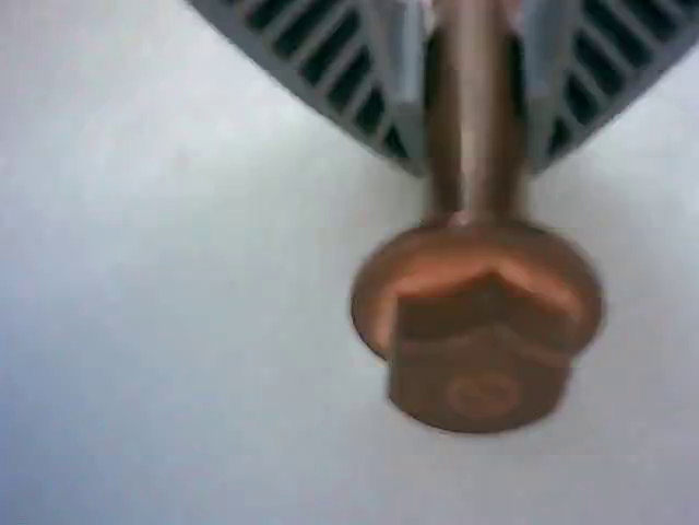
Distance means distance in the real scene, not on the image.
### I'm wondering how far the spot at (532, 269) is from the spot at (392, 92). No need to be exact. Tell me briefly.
Best guess: 3 cm.

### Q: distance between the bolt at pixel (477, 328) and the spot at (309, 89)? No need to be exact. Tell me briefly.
Around 4 cm.

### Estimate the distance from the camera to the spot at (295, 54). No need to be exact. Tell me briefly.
Estimated at 7 cm.

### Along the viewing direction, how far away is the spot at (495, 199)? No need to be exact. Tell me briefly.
That's 7 cm.

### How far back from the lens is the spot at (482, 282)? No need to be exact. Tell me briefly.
7 cm.

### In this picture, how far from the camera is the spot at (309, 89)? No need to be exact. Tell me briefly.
Roughly 7 cm from the viewpoint.

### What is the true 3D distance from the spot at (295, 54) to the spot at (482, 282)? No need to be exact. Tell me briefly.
Looks like 4 cm.

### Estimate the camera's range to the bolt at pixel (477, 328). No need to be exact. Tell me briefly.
I'd say 6 cm.

